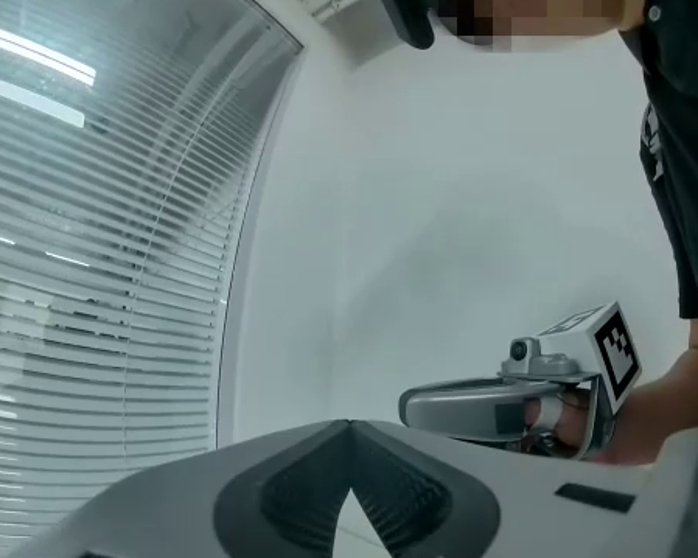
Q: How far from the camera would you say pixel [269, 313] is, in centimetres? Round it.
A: 50 cm
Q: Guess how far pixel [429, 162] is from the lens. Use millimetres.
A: 630 mm
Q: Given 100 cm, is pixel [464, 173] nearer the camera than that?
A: yes
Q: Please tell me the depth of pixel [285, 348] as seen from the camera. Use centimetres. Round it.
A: 51 cm
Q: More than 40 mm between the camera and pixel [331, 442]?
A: yes
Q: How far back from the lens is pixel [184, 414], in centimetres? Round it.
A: 33 cm
